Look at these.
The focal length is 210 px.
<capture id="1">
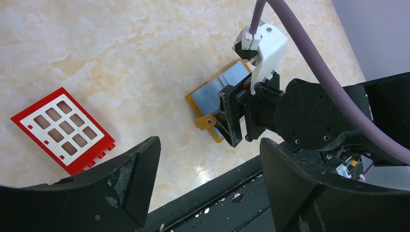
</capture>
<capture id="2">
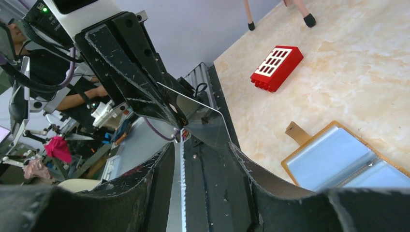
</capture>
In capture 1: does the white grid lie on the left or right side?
left
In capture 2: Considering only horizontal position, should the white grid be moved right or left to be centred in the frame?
left
